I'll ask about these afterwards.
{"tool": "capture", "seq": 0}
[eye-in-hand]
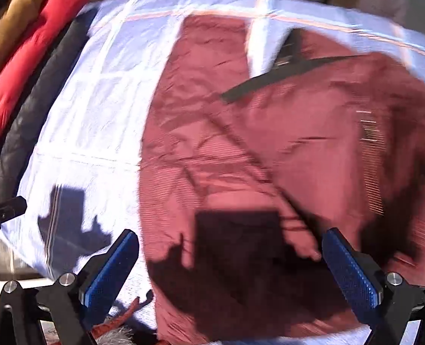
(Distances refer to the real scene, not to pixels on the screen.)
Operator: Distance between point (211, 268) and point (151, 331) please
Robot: Roughly 20.9 cm.
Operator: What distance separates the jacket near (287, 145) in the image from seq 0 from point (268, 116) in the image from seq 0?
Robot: 3.7 cm
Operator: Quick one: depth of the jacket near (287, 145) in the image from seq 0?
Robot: Approximately 22.9 cm.
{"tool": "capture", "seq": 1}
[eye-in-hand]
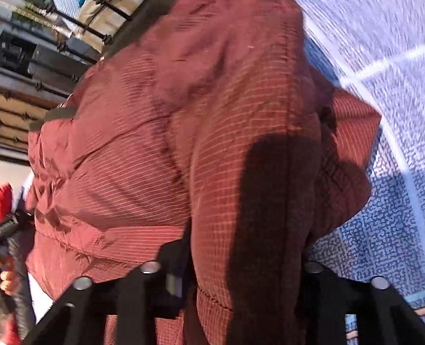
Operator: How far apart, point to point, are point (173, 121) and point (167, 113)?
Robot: Approximately 0.6 cm.
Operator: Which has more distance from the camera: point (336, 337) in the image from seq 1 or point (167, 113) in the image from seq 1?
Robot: That's point (167, 113) in the image from seq 1.
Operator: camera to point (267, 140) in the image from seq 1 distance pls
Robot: Roughly 7.2 cm from the viewpoint.
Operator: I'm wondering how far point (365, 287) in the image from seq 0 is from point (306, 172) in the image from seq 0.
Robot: About 16.4 cm.
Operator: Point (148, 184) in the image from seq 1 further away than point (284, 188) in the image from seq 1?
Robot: Yep.
